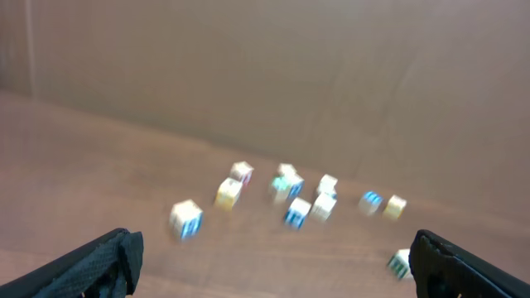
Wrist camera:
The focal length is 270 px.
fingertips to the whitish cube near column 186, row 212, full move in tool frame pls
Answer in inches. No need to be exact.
4 inches to the left; 6 inches down; 8 inches forward
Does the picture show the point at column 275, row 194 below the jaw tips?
no
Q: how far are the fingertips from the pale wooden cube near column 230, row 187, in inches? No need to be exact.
14 inches
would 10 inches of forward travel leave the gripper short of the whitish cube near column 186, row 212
no
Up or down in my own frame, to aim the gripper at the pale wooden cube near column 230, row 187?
down
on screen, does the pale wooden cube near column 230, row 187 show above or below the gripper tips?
above
